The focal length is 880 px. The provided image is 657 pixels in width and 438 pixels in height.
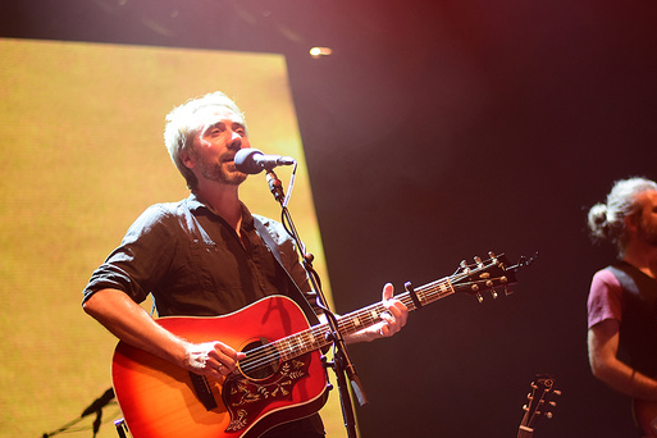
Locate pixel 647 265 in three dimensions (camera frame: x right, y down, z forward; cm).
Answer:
(163, 24, 438)

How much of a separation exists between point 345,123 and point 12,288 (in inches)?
86.0

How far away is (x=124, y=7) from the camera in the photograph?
520 centimetres

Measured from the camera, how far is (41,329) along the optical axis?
4453 mm

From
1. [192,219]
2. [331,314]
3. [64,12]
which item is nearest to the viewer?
[331,314]

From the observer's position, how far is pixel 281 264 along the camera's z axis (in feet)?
10.5

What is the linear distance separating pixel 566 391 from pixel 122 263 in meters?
3.46

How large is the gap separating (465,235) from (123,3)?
8.04 feet

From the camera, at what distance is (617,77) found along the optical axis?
19.7 ft

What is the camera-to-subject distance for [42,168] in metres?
4.71

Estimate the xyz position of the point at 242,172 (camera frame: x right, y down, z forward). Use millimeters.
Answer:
(-296, -161, 3104)

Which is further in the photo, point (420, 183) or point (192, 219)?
point (420, 183)

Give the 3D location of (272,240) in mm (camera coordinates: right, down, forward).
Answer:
(-206, 79, 3263)

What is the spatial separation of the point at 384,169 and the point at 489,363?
1.38m

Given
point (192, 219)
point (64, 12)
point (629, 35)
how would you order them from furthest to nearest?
point (629, 35), point (64, 12), point (192, 219)

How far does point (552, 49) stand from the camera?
19.7 ft

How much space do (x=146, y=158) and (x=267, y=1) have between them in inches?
53.2

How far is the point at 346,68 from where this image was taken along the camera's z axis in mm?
5594

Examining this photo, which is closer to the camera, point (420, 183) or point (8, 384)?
point (8, 384)

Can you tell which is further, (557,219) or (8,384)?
(557,219)

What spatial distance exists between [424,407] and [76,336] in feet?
6.66

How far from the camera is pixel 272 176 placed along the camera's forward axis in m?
2.78

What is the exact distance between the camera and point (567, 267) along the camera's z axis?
18.5 ft
